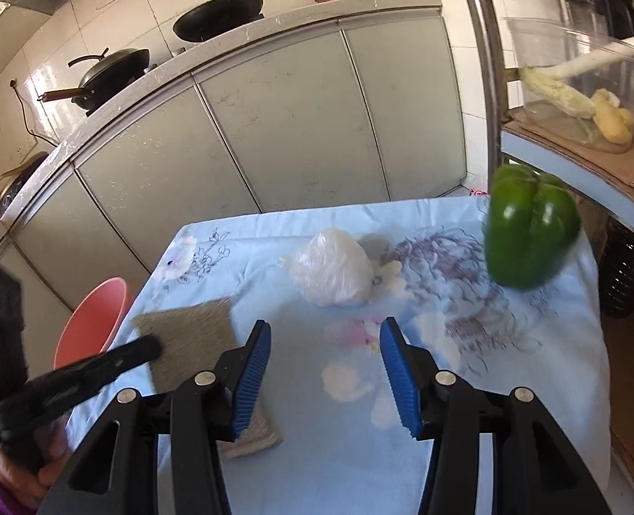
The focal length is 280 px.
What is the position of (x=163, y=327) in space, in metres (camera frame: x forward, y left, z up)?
(0.184, 0.117, -0.054)

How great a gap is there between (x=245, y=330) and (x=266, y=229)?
132 mm

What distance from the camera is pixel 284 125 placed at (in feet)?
2.149

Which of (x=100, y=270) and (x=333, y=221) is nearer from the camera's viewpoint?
(x=333, y=221)

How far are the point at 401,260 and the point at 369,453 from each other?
0.158m

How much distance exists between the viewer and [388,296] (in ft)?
0.720

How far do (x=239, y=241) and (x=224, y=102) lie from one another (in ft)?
1.451

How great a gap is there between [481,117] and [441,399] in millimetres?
980

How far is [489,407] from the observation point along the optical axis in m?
0.062

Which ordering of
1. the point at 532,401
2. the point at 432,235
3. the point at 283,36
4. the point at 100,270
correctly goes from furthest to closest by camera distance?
the point at 100,270 → the point at 283,36 → the point at 432,235 → the point at 532,401

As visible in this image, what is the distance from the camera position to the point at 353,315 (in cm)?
21.8

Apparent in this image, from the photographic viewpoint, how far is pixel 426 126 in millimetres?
790

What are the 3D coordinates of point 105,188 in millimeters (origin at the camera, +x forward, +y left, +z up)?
(557, 556, 178)

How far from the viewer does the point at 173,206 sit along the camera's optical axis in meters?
0.665

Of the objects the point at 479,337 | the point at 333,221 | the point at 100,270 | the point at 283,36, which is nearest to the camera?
the point at 479,337

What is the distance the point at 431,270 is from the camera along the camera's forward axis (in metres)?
0.217

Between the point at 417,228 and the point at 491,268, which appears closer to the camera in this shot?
the point at 491,268

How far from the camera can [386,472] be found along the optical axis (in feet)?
0.411

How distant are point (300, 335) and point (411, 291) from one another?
9.6 centimetres

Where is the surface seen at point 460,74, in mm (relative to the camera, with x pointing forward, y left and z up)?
(685, -474, 607)

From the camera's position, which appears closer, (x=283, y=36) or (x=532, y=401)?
(x=532, y=401)

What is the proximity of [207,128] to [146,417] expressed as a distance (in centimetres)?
67.6

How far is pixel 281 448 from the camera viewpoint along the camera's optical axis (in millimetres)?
154
